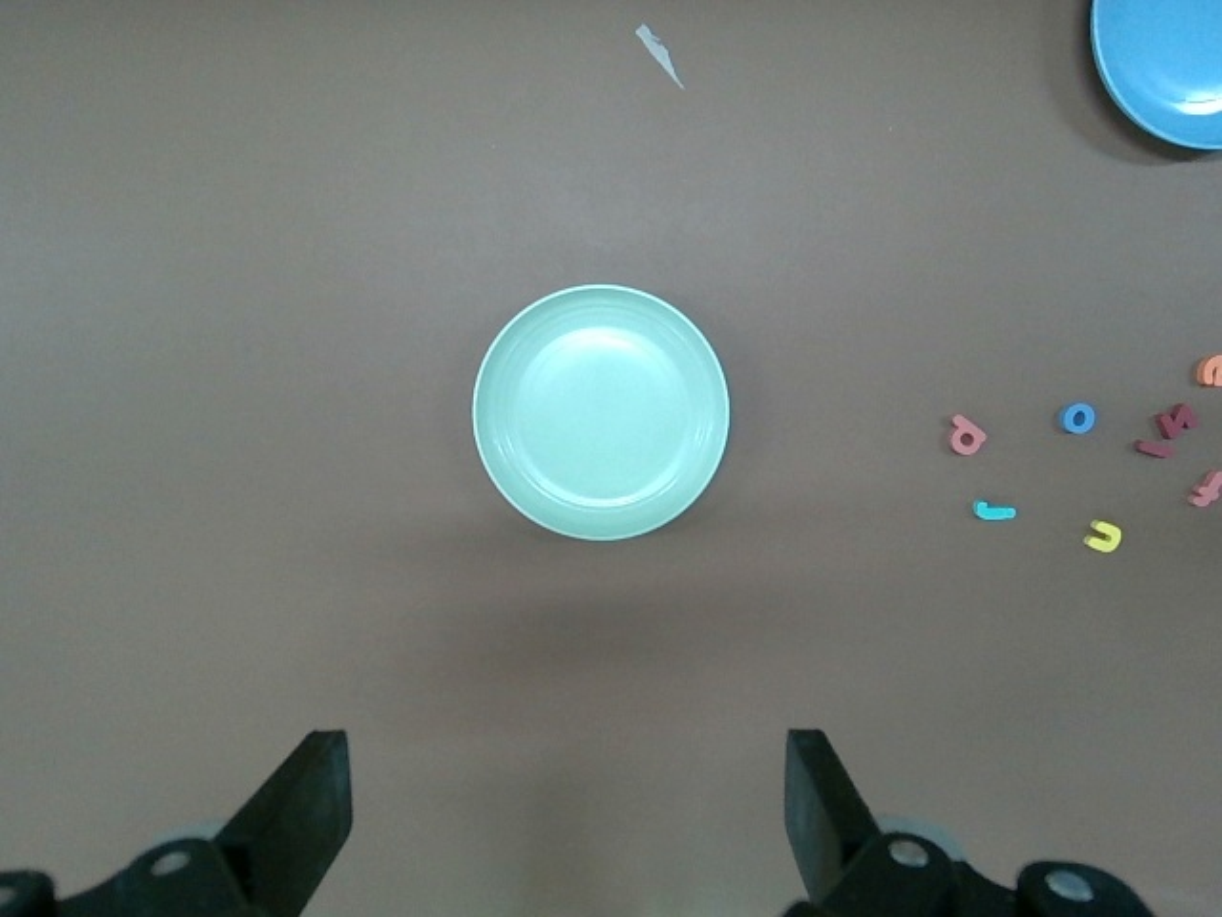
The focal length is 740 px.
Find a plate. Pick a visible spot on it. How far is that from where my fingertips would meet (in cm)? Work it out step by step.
Where the fingertips would meet: pixel (570, 746), depth: about 16.4 cm
Plate: pixel (600, 409), depth: about 58.9 cm
Forward = object depth - fingertip depth = 58.9 - 16.4 = 42.5 cm
Right of the fingertips: about -0.3 cm
Down from the fingertips: about -10.8 cm
Total distance = sqrt(forward^2 + right^2 + down^2) = sqrt(42.5^2 + (-0.3)^2 + (-10.8)^2) = 43.9 cm
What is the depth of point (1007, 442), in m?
0.60
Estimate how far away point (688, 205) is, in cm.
56.9
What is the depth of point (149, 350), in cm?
58.6
